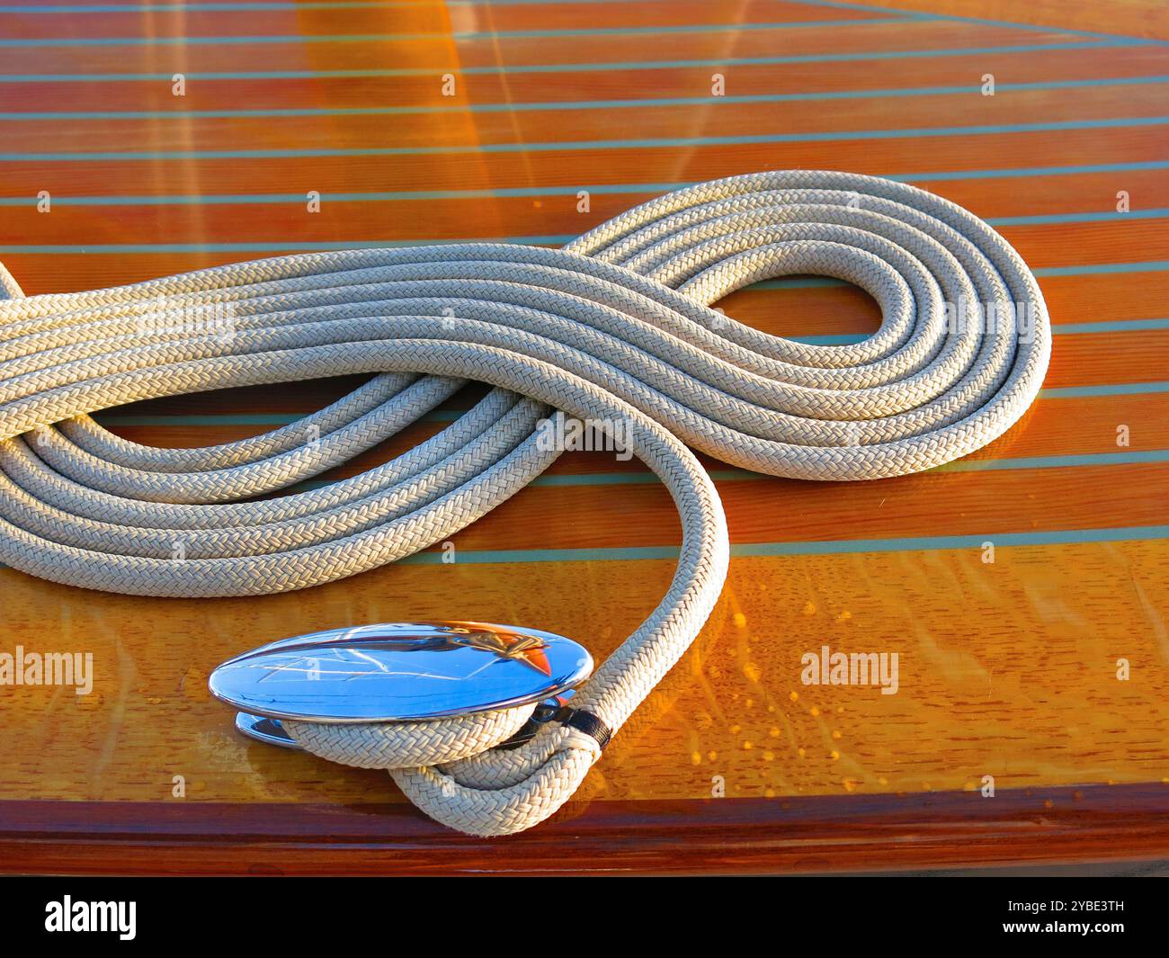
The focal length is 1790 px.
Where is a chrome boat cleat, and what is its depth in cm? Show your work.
Pixel: (400, 677)
Edge pixels: (210, 688), (589, 663)
Span in pixels = sqrt((589 - 210)^2 + (688 - 663)^2) = 380 px
True span ≈ 13.0 cm
Depth = focal length * true span / span in pixels = 1790 * 13.0 / 380 = 61.2 cm
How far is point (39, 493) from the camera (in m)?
0.711
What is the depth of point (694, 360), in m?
0.732
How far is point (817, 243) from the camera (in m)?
0.803
